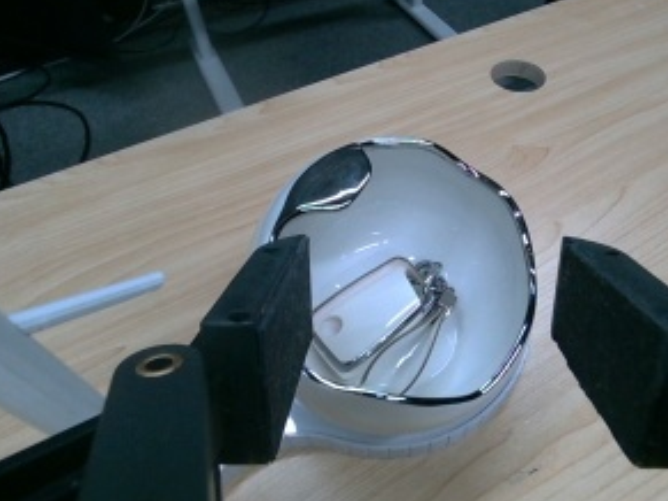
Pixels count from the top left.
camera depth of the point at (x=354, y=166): 21.3 centimetres
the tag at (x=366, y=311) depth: 26.1 centimetres
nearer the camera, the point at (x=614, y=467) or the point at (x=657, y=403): The point at (x=657, y=403)
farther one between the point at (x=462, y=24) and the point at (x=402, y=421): The point at (x=462, y=24)
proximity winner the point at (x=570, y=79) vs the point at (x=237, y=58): The point at (x=570, y=79)
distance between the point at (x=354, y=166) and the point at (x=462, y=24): 181.4 centimetres
